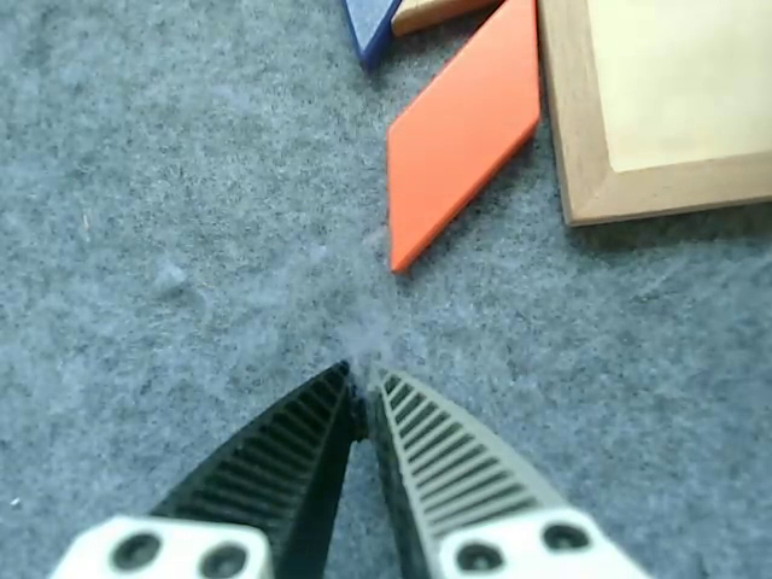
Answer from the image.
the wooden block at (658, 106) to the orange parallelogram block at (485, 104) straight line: 4.0 cm
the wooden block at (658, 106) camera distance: 12.7 cm
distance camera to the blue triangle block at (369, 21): 13.2 cm
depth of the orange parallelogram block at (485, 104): 12.6 cm
